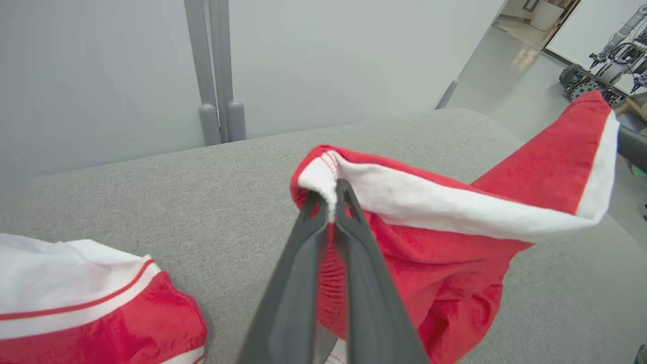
Is the surface at (211, 254) nearer the camera than the surface at (99, 135), or is it the reverse? surface at (211, 254)
Of the surface at (409, 19) and the surface at (545, 78), which has the smaller depth? surface at (409, 19)
Depth estimate for the surface at (72, 66), please. [metres] Number only. 0.418
